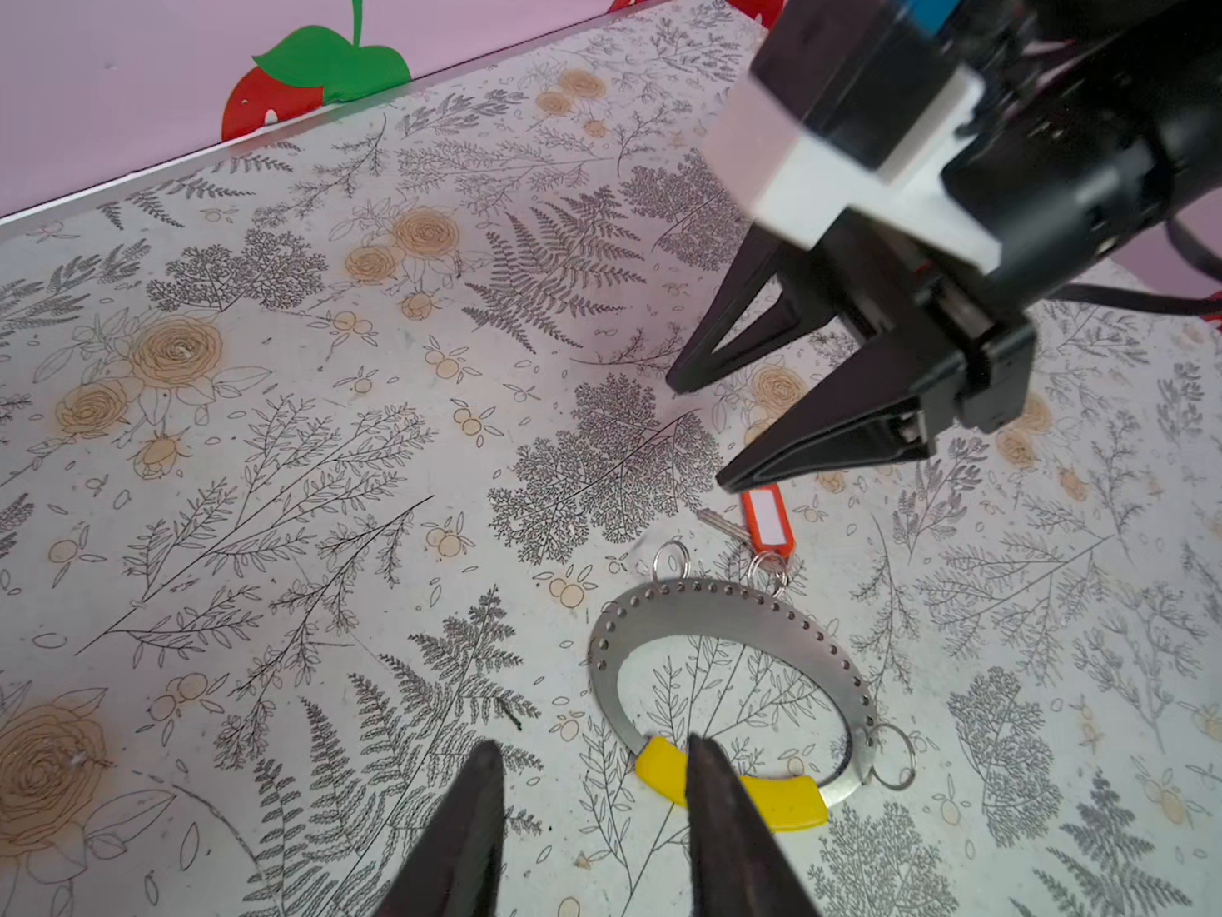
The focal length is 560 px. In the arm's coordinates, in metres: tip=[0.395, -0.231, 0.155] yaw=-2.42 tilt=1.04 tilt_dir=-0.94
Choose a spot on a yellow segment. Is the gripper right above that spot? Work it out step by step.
Yellow segment: pixel (792, 806)
Where the gripper would land: (536, 807)
Offset right in the image ≈ 0.106 m
Offset up in the image ≈ 0.000 m
Image right, in the arm's axes = (cos(yaw), sin(yaw)) = (cos(-2.42), sin(-2.42)) = (-0.751, -0.661)
Image up, in the arm's axes = (-sin(yaw), cos(yaw)) = (0.661, -0.751)
Move = offset right * image right + offset up * image up = 0.106 * (-0.751, -0.661) + 0.000 * (0.661, -0.751) = (-0.080, -0.070) m
New position = tip + move = (0.395, -0.231) + (-0.080, -0.070) = (0.315, -0.301) m
Distance to move = sqrt((-0.080)^2 + (-0.070)^2) = 0.106 m
Lined up (within 0.02 m)? 0.106 >= 0.02, so no
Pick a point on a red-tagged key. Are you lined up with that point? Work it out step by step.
Red-tagged key: pixel (765, 504)
Where the gripper would land: (536, 807)
Offset right in the image ≈ 0.115 m
Offset up in the image ≈ 0.129 m
Image right, in the arm's axes = (cos(yaw), sin(yaw)) = (cos(-2.42), sin(-2.42)) = (-0.751, -0.661)
Image up, in the arm's axes = (-sin(yaw), cos(yaw)) = (0.661, -0.751)
Move = offset right * image right + offset up * image up = 0.115 * (-0.751, -0.661) + 0.129 * (0.661, -0.751) = (-0.001, -0.173) m
New position = tip + move = (0.395, -0.231) + (-0.001, -0.173) = (0.394, -0.404) m
Distance to move = sqrt((-0.001)^2 + (-0.173)^2) = 0.173 m
Lined up (within 0.02 m)? 0.173 >= 0.02, so no
